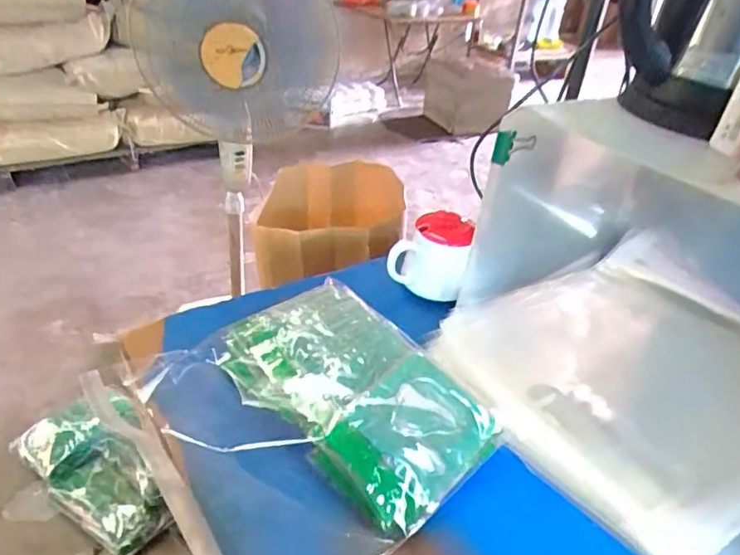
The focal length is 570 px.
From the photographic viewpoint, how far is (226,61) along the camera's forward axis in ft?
3.920

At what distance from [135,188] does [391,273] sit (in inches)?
81.41

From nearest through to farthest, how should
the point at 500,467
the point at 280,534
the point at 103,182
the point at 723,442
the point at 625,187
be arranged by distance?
the point at 280,534 → the point at 500,467 → the point at 723,442 → the point at 625,187 → the point at 103,182

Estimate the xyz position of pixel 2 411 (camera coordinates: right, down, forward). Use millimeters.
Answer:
(-963, 352, 1464)

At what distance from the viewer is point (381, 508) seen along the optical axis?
0.465 metres

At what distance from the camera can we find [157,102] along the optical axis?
8.187ft

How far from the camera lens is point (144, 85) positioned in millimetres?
2407

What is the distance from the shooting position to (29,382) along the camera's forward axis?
1564mm

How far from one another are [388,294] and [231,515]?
1.209 ft

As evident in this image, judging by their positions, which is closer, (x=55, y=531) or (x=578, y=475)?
(x=578, y=475)

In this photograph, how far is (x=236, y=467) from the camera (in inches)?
18.79

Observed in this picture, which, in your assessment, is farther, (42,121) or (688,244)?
(42,121)

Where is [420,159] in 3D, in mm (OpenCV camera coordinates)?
(230, -541, 2619)

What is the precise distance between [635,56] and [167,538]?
1.237 metres

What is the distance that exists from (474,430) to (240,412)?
220mm

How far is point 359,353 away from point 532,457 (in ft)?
0.625

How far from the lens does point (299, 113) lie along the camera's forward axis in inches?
105.47

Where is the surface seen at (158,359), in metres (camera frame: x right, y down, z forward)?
(-0.213, 0.083, 0.568)

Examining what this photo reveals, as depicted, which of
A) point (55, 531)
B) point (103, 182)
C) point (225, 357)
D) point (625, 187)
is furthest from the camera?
point (103, 182)

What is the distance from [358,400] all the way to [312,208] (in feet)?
2.548

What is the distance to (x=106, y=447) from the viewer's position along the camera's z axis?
1324 millimetres

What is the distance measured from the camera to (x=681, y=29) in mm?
507

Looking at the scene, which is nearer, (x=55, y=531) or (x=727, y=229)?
(x=727, y=229)
